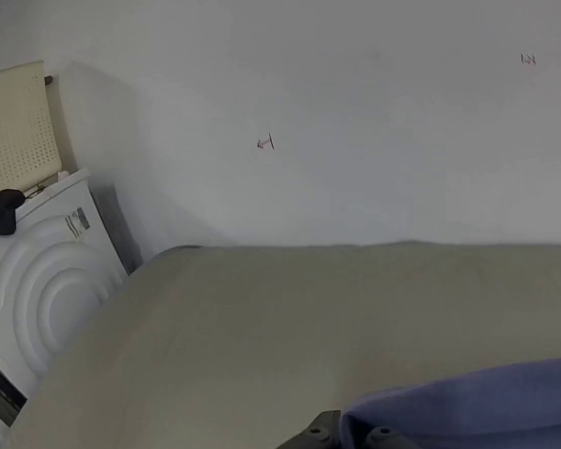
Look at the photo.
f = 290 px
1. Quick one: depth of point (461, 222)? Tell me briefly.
Depth: 64.6 centimeters.
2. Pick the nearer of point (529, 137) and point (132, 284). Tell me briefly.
Going with point (529, 137).
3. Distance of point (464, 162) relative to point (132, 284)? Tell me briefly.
Close to 91.7 centimeters.
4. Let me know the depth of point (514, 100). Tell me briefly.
Somewhere near 48.7 centimeters.
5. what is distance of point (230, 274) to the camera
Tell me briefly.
Roughly 68.8 centimeters from the viewpoint.
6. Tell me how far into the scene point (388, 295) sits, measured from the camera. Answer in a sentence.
Point (388, 295) sits about 48.9 centimeters away.
